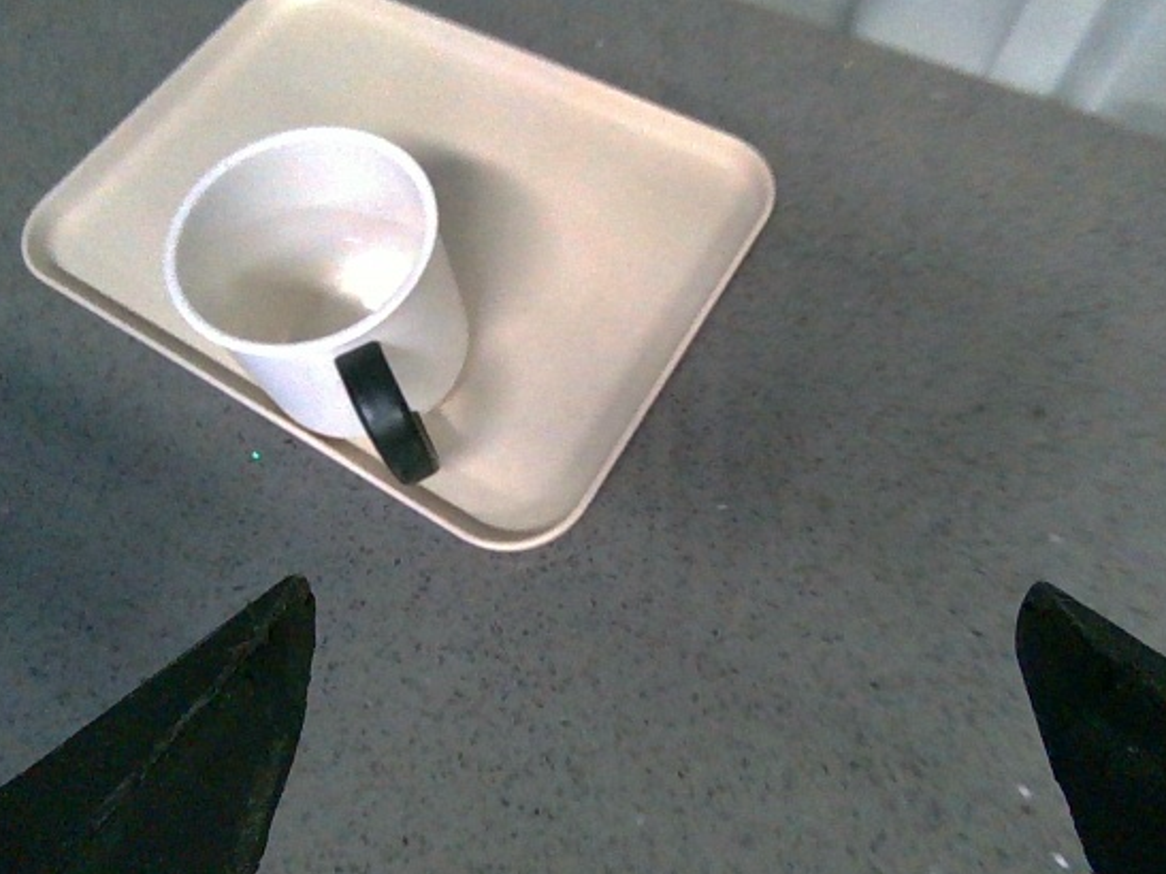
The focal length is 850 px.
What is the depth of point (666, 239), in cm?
39.2
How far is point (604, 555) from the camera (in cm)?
32.8
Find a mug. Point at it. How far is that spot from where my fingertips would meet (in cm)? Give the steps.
Where the fingertips would meet: at (664, 605), depth: about 10.0 cm
Mug: at (305, 265), depth: about 36.3 cm
Forward = object depth - fingertip depth = 36.3 - 10.0 = 26.3 cm
Right of the fingertips: about -13.3 cm
Down from the fingertips: about -8.7 cm
Straight-line distance = sqrt(forward^2 + right^2 + down^2) = sqrt(26.3^2 + (-13.3)^2 + (-8.7)^2) = 30.7 cm
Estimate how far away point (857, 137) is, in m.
0.416
